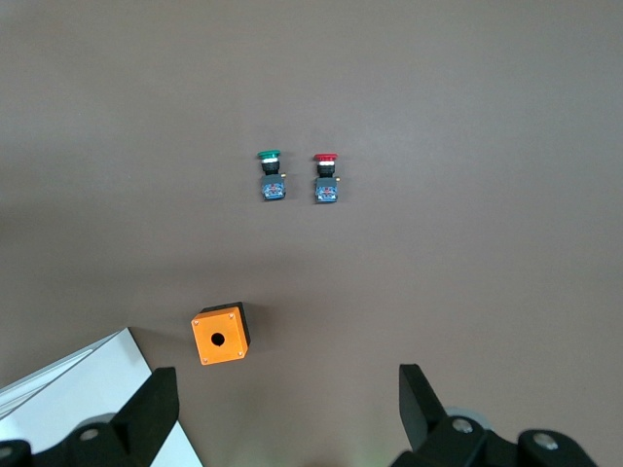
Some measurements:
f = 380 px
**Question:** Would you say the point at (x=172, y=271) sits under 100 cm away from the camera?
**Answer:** Yes

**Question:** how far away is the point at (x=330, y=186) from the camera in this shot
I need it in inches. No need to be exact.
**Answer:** 24

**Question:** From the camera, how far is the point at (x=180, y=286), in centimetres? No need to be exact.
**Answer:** 66

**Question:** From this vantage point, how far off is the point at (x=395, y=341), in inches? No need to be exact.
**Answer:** 26

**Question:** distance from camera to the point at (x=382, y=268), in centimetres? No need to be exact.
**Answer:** 65

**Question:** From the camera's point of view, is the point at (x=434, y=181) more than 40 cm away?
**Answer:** Yes

